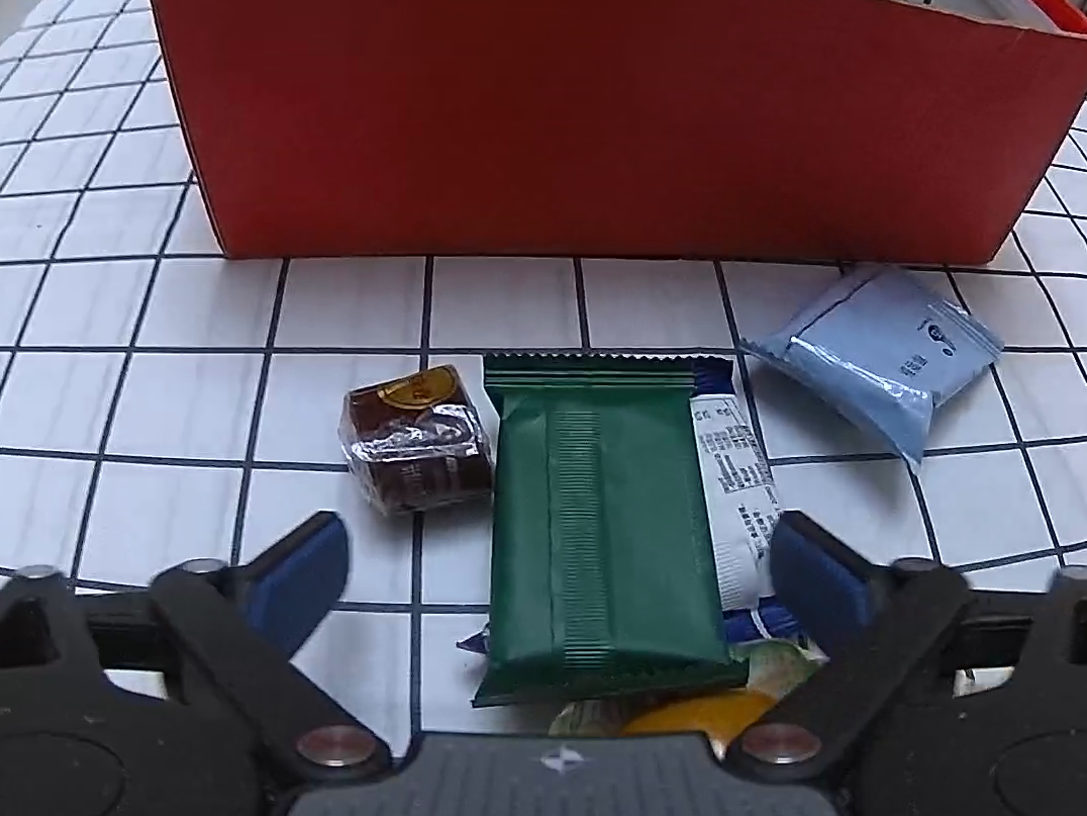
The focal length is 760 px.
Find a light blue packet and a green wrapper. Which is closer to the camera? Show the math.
Light blue packet: pixel (877, 356), depth ≈ 20.1 cm
Green wrapper: pixel (604, 528), depth ≈ 15.7 cm
Comparison: 15.7 < 20.1
Closer to the camera: green wrapper
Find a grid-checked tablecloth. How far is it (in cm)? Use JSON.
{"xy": [64, 315], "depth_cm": 21.1}
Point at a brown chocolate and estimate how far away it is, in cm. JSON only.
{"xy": [417, 442], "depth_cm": 17.0}
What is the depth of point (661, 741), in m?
0.061
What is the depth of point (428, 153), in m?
0.203
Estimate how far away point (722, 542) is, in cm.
16.7
